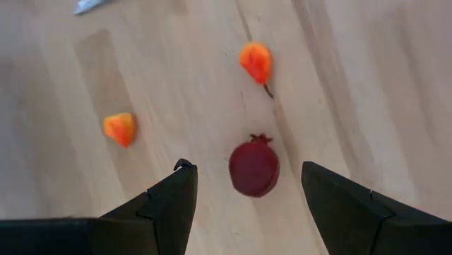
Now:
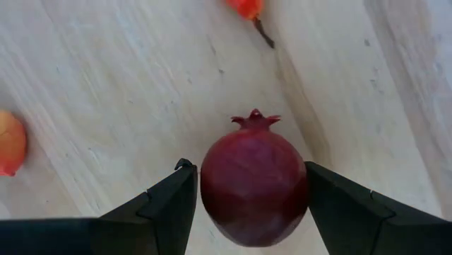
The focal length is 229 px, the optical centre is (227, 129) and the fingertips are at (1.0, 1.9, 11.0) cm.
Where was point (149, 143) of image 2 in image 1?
[201, 139]
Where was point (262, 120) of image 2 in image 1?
[264, 139]
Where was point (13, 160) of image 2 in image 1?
[128, 139]
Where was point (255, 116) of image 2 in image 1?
[262, 137]
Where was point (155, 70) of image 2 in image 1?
[211, 103]
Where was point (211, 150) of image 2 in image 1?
[236, 149]
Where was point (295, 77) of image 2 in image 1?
[282, 114]
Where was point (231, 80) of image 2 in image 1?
[249, 111]
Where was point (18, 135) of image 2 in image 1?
[132, 126]
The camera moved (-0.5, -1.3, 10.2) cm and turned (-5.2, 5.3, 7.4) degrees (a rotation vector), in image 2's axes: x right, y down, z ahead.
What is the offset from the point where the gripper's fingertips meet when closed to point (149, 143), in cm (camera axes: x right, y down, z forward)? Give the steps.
In image 1: (201, 139)
Lens distortion: small
Corrected for the turn = (201, 139) rotated by (5.2, -5.3, -7.4) degrees = (180, 123)
Parallax in x = 180 - 149 = 31 px
Pixels from centre = 180 - 227 = -47 px
Depth = (focal length × move right - pixels from centre × move ahead) / parallax = (229 × (-0.5) - (-47) × 10.2) / 31 = (-114.5 - (-479.4)) / 31 = 364.9 / 31 = 11.8 cm
Right of the camera = (x - centre x) × depth / focal length = (149 - 227) × 11.8 / 229 = -4.0 cm
Down from the camera = (y - centre y) × depth / focal length = (143 - 129) × 11.8 / 229 = 0.7 cm
From the fingertips = (right, down, depth) - fingertips = (-4.0, 0.7, 11.8) - (1.0, 1.9, 11.0) = (-5.0, -1.2, 0.8) cm
Between the fingers? no
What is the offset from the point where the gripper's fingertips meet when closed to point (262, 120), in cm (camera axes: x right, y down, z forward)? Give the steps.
In image 1: (264, 139)
Lens distortion: small, but the shift is too small to rely on once the turn is undone
Estimated depth ≈ 10.1 cm
Right of the camera = (x - centre x) × depth / focal length = (262 - 227) × 10.1 / 229 = 1.5 cm
Down from the camera = (y - centre y) × depth / focal length = (120 - 129) × 10.1 / 229 = -0.4 cm
From the fingertips = (right, down, depth) - fingertips = (1.5, -0.4, 10.1) - (1.0, 1.9, 11.0) = (0.5, -2.3, -0.9) cm
Between the fingers? no
